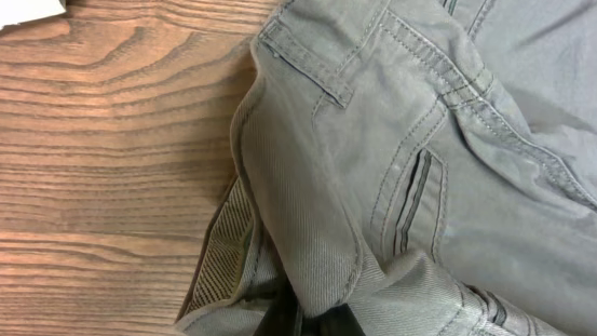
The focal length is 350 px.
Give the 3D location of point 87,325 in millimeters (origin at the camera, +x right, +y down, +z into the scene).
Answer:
(-129, 97, 218)

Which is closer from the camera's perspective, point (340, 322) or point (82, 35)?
point (340, 322)

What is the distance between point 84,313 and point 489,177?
0.886ft

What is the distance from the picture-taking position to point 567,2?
215mm

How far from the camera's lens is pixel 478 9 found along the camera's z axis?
0.693 feet

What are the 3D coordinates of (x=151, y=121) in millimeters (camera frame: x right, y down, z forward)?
(-85, -27, 207)

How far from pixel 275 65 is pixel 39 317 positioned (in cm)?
20.6

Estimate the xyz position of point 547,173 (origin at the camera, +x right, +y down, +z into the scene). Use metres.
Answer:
(0.169, 0.004, 0.228)

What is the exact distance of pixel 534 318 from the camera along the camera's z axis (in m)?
0.228

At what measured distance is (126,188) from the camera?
0.689ft

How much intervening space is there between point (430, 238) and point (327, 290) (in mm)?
167

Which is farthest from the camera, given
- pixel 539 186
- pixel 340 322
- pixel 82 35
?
pixel 539 186

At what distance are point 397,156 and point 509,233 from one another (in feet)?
0.320

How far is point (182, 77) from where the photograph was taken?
20.5cm

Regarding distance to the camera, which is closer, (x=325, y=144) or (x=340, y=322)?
(x=340, y=322)

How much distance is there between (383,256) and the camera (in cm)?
22.0

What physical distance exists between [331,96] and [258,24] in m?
0.060

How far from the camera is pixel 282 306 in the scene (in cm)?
7.5

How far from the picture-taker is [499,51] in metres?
0.218

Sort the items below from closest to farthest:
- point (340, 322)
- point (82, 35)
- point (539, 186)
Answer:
1. point (340, 322)
2. point (82, 35)
3. point (539, 186)

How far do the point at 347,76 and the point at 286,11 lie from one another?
0.050 meters

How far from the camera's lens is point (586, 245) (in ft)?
0.777

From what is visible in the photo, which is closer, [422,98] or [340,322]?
[340,322]
